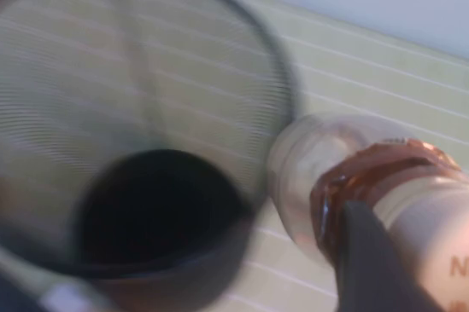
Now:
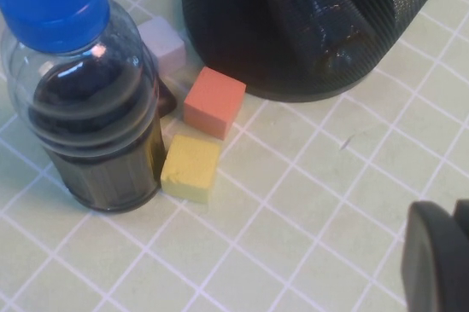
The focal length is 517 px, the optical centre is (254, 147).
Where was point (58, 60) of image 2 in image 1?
out of view
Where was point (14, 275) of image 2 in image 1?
out of view
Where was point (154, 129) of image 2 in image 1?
out of view
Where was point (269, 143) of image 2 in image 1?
out of view
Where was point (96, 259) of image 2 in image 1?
out of view
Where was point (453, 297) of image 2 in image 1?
on the gripper
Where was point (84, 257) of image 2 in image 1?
out of view
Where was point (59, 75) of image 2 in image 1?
out of view
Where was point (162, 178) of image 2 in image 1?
out of view
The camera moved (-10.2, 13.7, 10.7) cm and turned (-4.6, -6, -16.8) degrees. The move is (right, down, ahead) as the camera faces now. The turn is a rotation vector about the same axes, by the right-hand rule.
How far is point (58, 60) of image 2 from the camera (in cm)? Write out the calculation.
Match in image 1: out of view, so can't triangulate
Estimated depth ≈ 23.1 cm
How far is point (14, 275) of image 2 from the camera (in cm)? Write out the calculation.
Match in image 1: out of view, so can't triangulate
Estimated depth ≈ 36.5 cm
